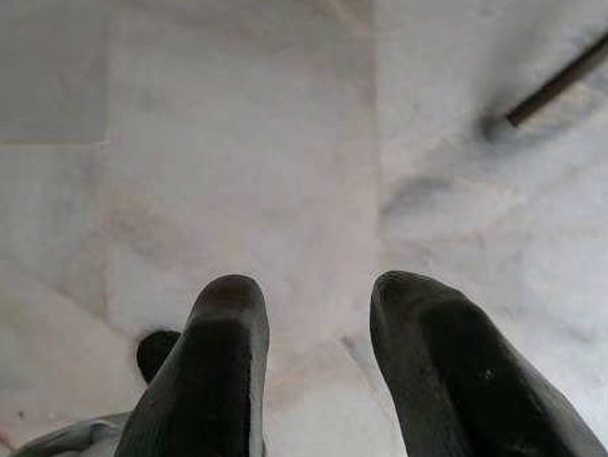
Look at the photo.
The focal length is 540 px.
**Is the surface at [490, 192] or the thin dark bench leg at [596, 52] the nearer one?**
thin dark bench leg at [596, 52]

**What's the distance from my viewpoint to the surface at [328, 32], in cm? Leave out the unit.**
67.8

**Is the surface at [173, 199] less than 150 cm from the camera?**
Yes

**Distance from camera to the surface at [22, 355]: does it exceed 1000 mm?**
No

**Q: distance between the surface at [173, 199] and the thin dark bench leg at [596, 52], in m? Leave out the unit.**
0.484

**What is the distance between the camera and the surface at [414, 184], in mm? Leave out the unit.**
666

